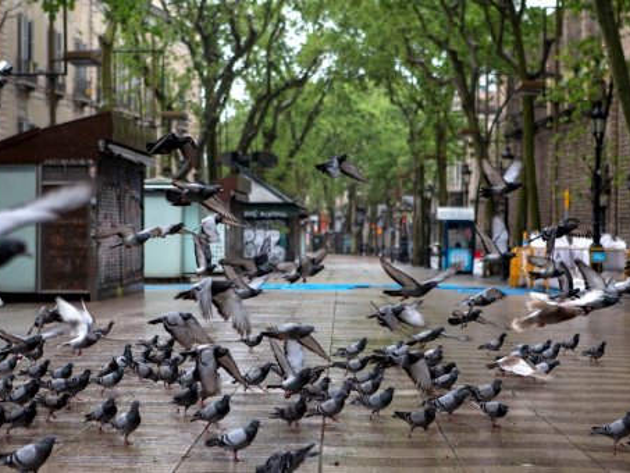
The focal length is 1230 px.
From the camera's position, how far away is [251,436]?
7.72m

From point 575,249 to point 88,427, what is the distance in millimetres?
23577

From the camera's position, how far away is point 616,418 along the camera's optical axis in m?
9.89

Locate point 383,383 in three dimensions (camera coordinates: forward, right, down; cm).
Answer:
(1200, 66, 143)

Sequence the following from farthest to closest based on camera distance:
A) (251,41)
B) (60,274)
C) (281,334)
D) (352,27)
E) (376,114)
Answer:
(376,114)
(352,27)
(251,41)
(60,274)
(281,334)

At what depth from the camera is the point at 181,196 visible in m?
10.9

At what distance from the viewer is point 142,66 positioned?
40812mm

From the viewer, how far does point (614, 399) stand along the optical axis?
11.0 metres

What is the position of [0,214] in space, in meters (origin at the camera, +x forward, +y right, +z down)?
(5.92, -1.52, -0.10)

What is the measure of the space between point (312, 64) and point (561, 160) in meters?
14.0

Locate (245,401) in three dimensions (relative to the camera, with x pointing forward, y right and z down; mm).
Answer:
(10600, -600, 1421)

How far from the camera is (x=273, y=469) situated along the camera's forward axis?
6.70 meters

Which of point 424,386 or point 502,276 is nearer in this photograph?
point 424,386

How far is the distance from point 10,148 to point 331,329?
9.49 meters

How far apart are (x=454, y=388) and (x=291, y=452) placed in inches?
135

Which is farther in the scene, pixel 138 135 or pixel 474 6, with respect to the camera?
pixel 474 6

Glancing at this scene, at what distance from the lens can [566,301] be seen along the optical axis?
1064cm

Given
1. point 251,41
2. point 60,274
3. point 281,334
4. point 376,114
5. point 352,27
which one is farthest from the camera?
point 376,114

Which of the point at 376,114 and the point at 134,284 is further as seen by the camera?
the point at 376,114

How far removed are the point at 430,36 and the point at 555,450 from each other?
32443 mm

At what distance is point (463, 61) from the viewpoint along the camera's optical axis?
148 ft

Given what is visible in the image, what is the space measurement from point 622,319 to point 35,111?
119 feet

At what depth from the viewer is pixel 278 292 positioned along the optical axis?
30.9m
